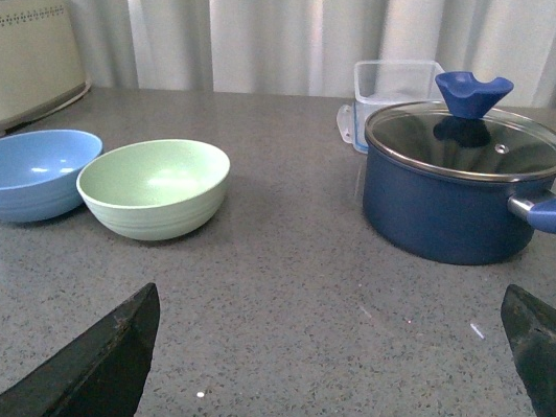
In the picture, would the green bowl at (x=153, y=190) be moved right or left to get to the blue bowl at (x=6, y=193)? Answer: left
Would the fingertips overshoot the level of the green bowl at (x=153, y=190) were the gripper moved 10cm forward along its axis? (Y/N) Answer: N
